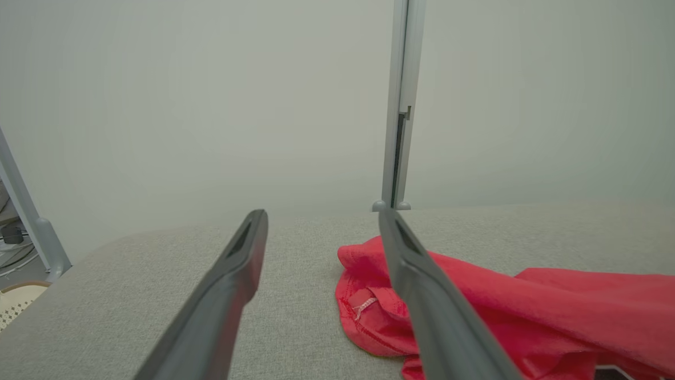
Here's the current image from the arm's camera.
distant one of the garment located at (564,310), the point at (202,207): the point at (202,207)
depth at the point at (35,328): 26.2cm
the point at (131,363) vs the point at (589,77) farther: the point at (589,77)
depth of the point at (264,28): 62.3cm
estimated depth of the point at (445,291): 7.0cm
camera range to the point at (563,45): 67.1cm
